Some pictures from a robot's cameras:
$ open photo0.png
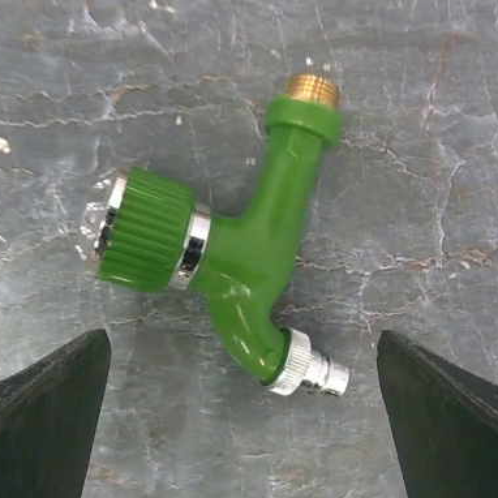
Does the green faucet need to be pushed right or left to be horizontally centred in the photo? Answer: right
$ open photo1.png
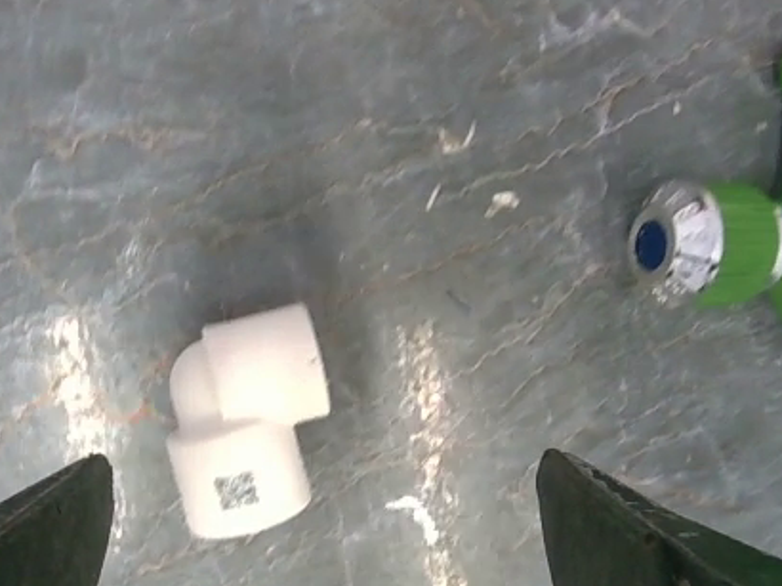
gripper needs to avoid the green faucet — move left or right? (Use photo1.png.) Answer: left
